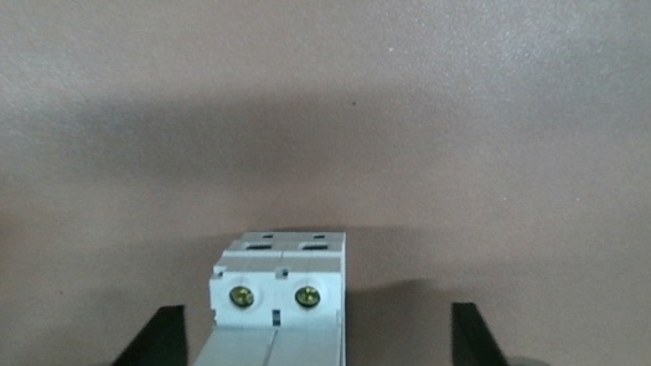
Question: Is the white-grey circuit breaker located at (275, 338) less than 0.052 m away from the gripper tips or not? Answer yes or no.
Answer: Yes

